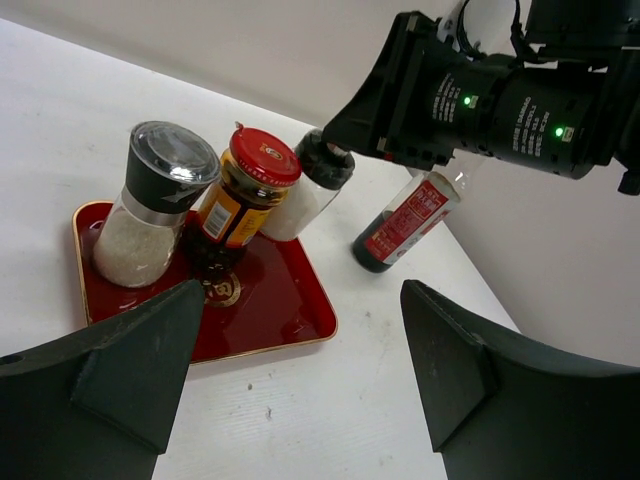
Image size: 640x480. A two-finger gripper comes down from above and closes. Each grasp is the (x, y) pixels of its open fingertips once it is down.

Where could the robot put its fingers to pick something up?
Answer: [[103, 172], [217, 188]]

